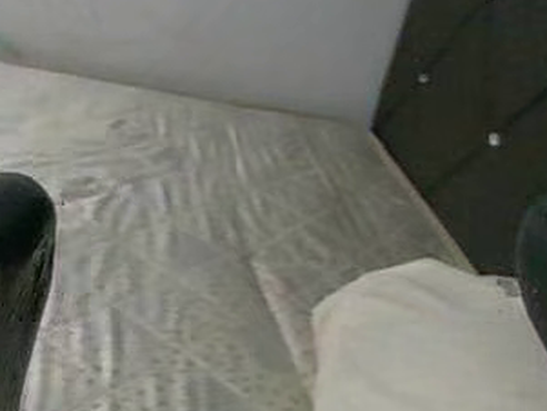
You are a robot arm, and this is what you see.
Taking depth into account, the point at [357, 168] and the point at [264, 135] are 160 mm apart.
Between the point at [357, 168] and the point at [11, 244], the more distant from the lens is the point at [357, 168].
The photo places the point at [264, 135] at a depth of 1210 mm.
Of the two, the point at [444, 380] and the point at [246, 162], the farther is the point at [246, 162].
